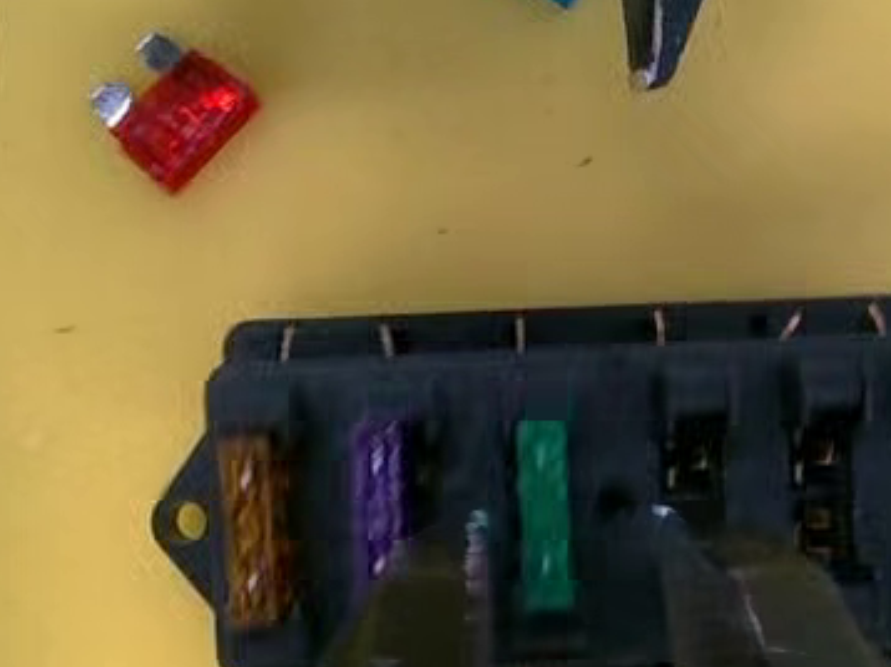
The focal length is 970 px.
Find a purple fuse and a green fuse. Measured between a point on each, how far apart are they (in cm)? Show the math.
Purple fuse: pixel (382, 494), depth ≈ 11.2 cm
Green fuse: pixel (543, 516), depth ≈ 11.3 cm
Gap across the image ≈ 1.9 cm
Depth gap = 11.3 - 11.2 = 0.1 cm
Total distance = √(gap across the image² + depth gap²) = √(1.9² + 0.1²) = 1.9 cm
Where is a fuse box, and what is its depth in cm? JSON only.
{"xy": [601, 511], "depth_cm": 11.7}
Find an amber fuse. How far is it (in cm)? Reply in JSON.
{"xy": [257, 526], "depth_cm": 11.2}
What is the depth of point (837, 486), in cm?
12.1
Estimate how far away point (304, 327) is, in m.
0.126
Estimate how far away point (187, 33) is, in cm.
14.0
